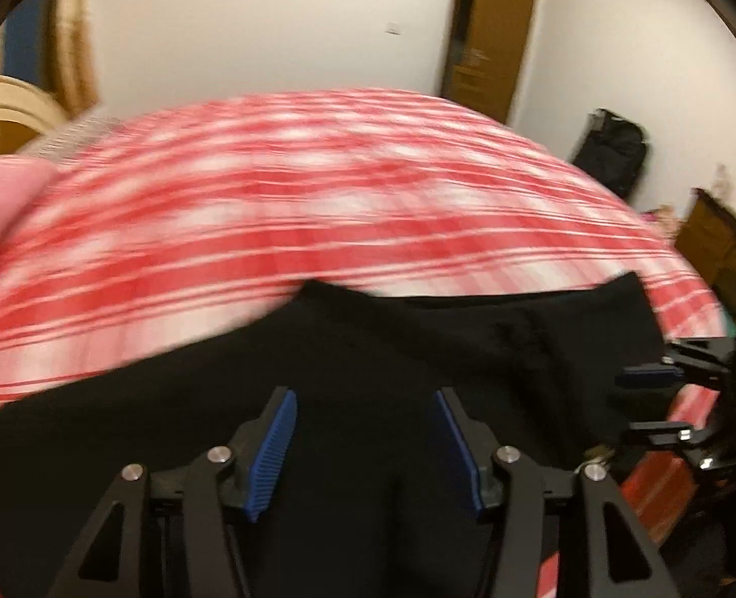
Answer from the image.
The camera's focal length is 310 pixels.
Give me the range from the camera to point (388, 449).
150 millimeters.
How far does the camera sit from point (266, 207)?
333 millimeters.
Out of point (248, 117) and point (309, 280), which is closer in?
Point (309, 280).
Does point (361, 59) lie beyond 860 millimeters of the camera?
Yes.
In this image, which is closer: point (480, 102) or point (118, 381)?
Point (118, 381).
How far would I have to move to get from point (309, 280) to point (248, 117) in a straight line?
707 millimeters.
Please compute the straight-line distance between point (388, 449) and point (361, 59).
2387 millimeters.
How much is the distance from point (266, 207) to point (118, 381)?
254 millimeters.
